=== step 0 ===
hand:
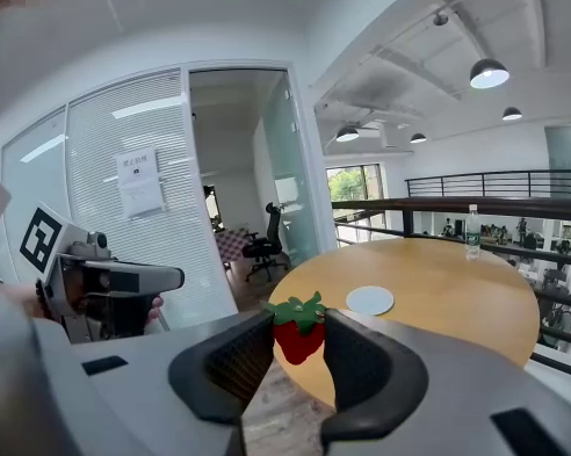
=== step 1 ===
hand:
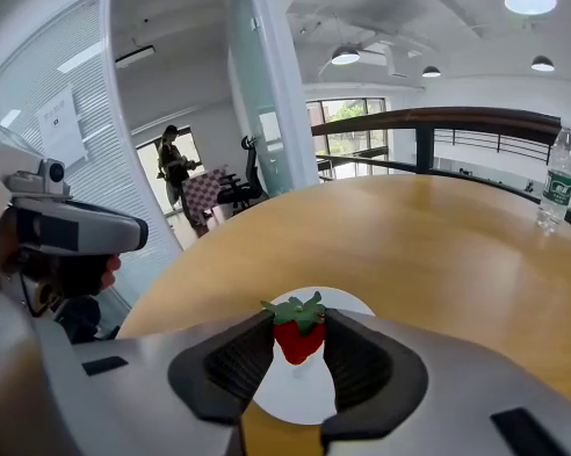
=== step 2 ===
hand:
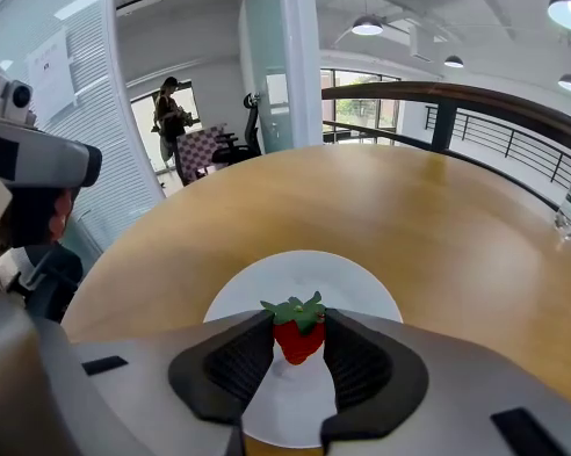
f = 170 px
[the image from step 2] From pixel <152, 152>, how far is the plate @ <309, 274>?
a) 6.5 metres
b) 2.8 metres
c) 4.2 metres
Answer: c
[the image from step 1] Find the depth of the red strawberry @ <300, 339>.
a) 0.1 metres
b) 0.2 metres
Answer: a
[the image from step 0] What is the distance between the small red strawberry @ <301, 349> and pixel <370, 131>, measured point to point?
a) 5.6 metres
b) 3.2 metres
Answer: a
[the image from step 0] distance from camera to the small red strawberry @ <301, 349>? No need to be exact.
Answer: 0.1 metres
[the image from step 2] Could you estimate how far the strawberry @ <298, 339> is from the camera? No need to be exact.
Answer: 0.1 metres
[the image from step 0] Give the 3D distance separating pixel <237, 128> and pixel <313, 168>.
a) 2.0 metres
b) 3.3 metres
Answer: b
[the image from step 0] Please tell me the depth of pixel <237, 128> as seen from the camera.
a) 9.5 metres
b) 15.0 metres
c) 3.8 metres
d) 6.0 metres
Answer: c
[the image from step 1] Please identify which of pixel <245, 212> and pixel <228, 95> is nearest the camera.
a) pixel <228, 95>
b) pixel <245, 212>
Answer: b
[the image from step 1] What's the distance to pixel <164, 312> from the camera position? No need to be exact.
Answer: 0.3 metres
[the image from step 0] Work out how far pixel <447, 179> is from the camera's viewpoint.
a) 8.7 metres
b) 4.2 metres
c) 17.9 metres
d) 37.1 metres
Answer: b
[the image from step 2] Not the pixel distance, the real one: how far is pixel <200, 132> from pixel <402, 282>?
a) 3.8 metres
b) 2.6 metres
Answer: b
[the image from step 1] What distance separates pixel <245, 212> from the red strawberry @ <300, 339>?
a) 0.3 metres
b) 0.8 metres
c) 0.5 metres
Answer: c
